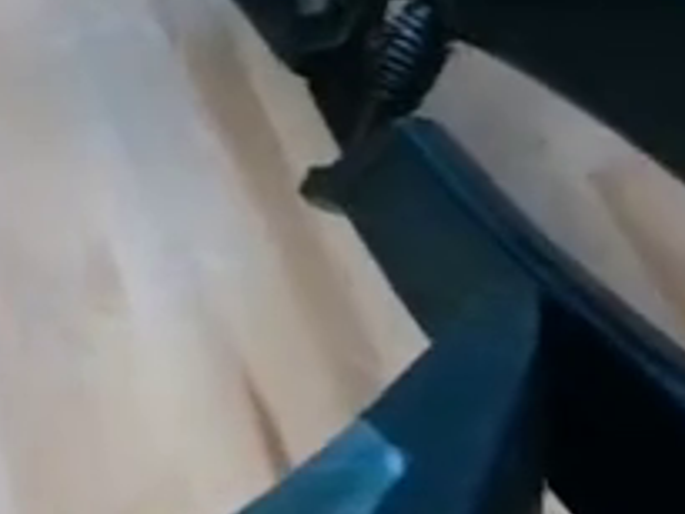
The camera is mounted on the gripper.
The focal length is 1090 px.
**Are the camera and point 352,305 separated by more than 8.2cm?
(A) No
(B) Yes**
B

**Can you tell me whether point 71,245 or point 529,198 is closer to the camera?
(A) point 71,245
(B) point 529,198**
B

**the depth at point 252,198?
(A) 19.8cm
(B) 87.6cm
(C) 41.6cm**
A

